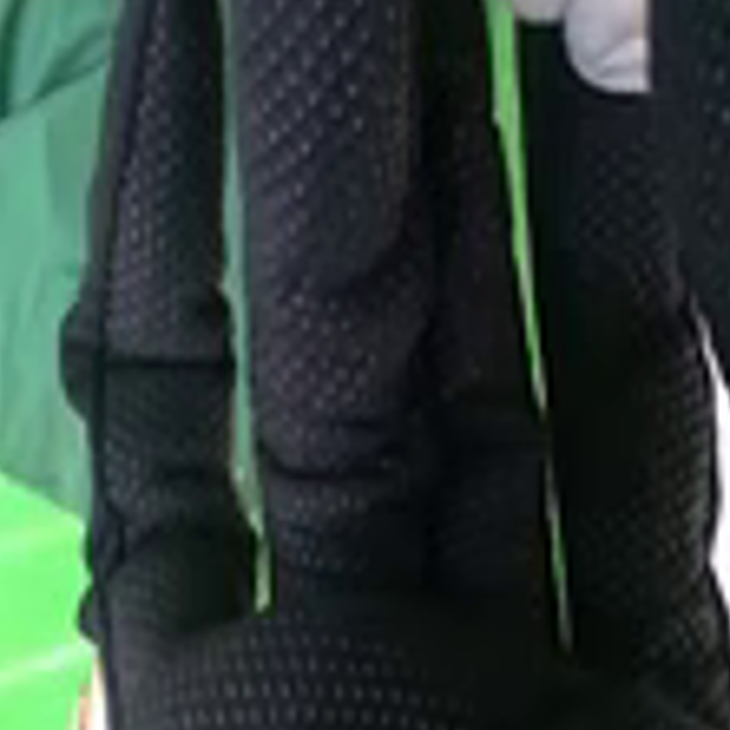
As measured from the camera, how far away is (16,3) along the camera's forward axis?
2.176 ft

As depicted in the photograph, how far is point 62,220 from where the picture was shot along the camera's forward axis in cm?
65.2

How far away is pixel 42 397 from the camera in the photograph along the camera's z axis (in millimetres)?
681

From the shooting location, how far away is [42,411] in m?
0.685

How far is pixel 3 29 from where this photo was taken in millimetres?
669

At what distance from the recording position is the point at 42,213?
2.154 feet

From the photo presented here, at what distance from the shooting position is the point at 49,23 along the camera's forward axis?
0.656m

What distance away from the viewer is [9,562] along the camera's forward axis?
3.392ft

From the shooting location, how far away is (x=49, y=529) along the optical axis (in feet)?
3.448
